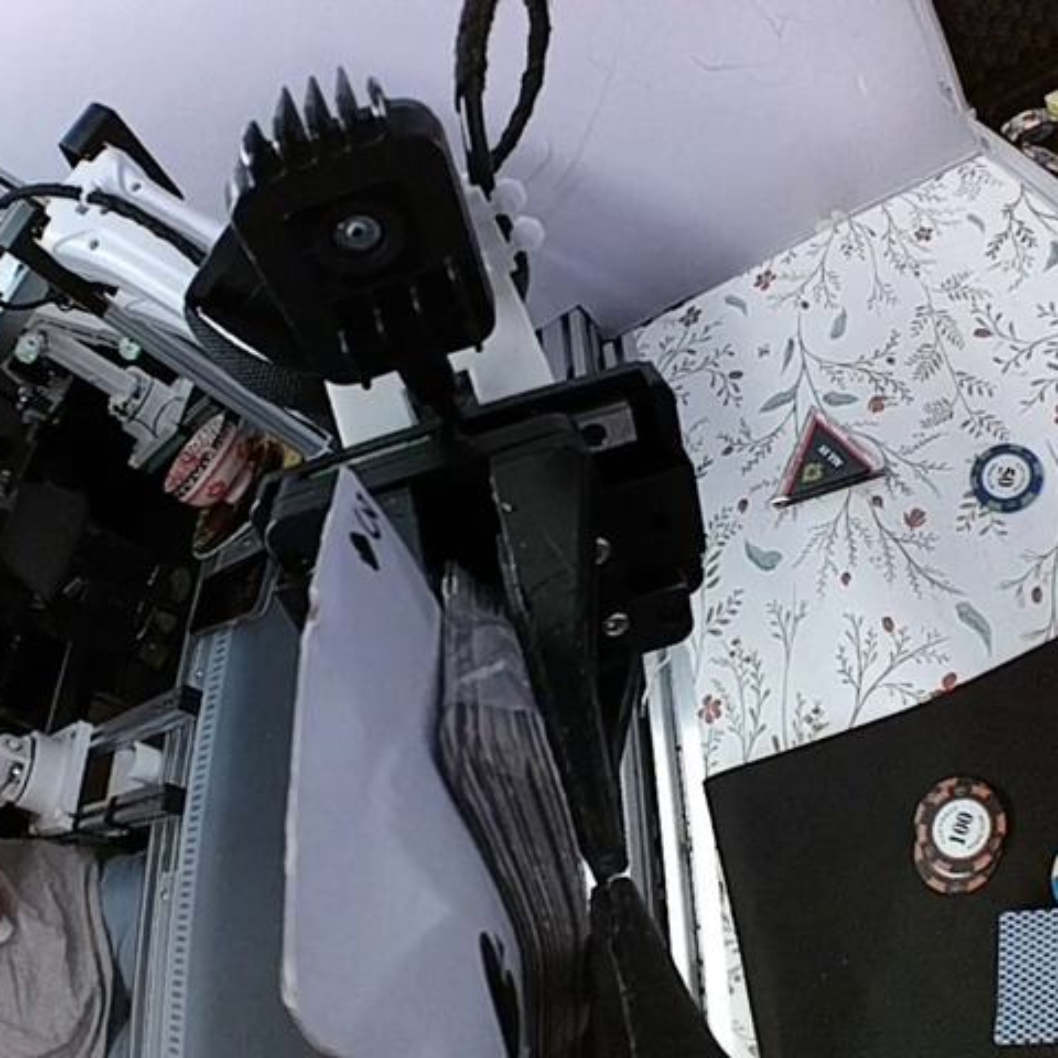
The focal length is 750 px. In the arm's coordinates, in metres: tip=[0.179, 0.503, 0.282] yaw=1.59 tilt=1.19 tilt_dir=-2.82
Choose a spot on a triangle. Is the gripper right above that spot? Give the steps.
Triangle: at (827, 463)
Where the gripper would land: (914, 937)
Error right in the image ≈ 0.015 m, ignoring height (the point only appears left of the landing spot because of the viewpoint)
Error up in the image ≈ 0.257 m
Image right, in the arm's axes = (cos(yaw), sin(yaw)) = (cos(1.59), sin(1.59)) = (-0.019, 1.000)
Image up, in the arm's axes = (-sin(yaw), cos(yaw)) = (-1.000, -0.019)
Move = error right × image right + error up × image up = 0.015 × (-0.019, 1.000) + 0.257 × (-1.000, -0.019) = (-0.257, 0.010) m
New position = tip + move = (0.179, 0.503) + (-0.257, 0.010) = (-0.078, 0.513) m
Length of the move = √((-0.257)² + 0.010²) = 0.257 m
Lined up (within 0.02 m)? 0.257 ≥ 0.02, so no
